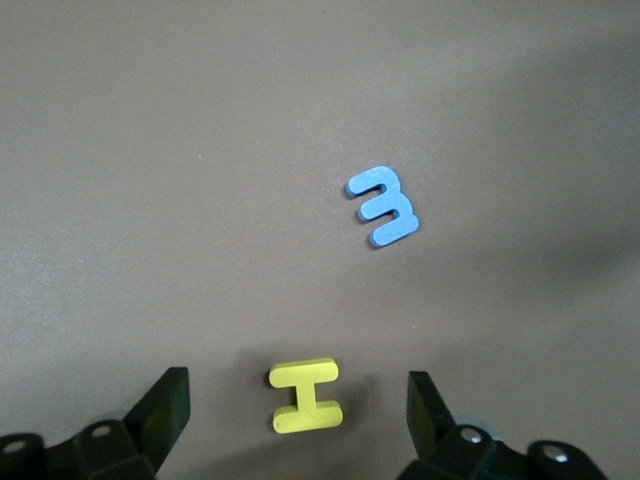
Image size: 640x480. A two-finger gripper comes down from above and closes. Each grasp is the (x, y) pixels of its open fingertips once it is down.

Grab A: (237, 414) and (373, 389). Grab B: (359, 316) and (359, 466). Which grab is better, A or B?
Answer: A

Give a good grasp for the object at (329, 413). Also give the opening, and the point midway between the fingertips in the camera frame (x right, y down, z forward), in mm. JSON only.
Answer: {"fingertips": [[249, 401], [361, 383]], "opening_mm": 53, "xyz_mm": [-8, 69, 181]}

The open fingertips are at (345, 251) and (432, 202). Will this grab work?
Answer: Yes

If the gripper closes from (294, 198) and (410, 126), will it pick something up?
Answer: No

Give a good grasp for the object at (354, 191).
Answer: [[338, 225], [421, 187]]

